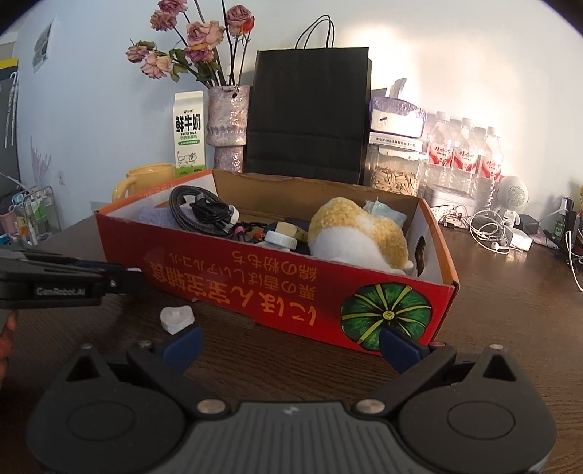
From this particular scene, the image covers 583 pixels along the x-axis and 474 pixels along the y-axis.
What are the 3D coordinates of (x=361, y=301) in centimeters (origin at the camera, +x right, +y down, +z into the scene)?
(4.3, 2.4, 16.5)

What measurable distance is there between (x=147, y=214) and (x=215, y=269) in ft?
0.41

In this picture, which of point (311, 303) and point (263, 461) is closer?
point (263, 461)

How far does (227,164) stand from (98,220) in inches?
16.92

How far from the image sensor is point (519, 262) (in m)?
0.34

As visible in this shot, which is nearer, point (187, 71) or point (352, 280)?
point (352, 280)

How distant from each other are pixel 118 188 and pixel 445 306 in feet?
1.50

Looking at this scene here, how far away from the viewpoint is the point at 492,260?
13.51 inches

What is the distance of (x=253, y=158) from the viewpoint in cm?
57.3

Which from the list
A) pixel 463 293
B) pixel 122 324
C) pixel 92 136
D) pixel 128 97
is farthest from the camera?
pixel 92 136

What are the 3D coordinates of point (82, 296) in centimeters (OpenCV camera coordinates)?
(-12.1, 2.0, 12.2)

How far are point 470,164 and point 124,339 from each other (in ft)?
2.14

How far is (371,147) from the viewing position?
1.494 feet

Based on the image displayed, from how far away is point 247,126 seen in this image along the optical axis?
21.78 inches

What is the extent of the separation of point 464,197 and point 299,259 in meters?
0.45

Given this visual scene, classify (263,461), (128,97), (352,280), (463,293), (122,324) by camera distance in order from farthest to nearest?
(128,97) > (463,293) > (122,324) > (352,280) > (263,461)

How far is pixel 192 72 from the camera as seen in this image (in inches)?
19.54

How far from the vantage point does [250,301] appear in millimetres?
197

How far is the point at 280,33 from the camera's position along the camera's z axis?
0.50 meters

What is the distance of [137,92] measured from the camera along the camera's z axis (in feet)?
2.32

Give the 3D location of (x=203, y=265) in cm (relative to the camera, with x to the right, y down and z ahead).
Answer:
(-6.6, 0.2, 19.5)

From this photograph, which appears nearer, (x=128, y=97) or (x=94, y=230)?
(x=94, y=230)

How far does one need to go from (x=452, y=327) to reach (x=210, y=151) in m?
0.64
